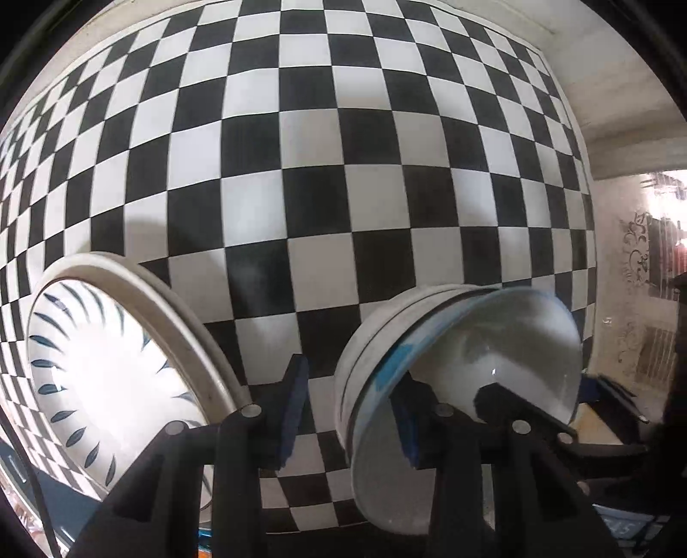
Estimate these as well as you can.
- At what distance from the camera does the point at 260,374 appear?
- 0.146 m
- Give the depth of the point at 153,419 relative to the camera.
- 0.119 m
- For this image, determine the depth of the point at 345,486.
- 0.167 m
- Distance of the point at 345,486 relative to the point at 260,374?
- 0.119 m
